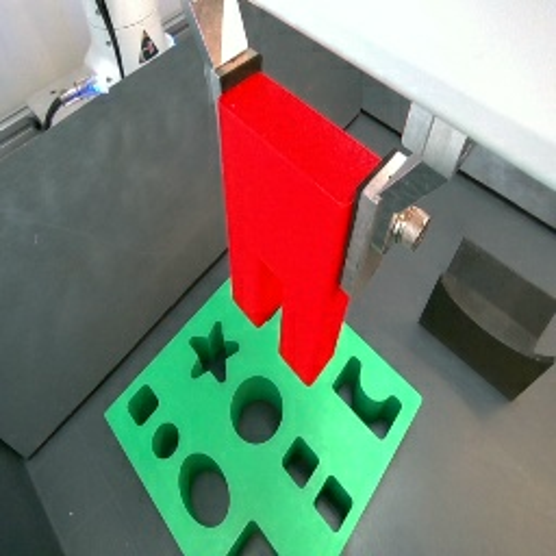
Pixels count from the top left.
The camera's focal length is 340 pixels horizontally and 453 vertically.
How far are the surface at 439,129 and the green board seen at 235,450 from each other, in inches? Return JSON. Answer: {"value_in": 11.3}
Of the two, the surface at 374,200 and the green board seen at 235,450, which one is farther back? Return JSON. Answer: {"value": "green board seen at 235,450"}
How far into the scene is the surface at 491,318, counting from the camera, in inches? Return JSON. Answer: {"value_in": 16.6}
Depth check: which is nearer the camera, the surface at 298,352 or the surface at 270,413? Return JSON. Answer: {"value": "surface at 298,352"}
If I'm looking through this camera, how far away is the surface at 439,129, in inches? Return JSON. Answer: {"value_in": 3.4}
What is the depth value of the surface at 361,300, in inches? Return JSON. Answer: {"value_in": 17.6}
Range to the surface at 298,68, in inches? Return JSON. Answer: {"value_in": 20.4}
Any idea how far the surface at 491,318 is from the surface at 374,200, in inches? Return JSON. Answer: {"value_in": 15.9}
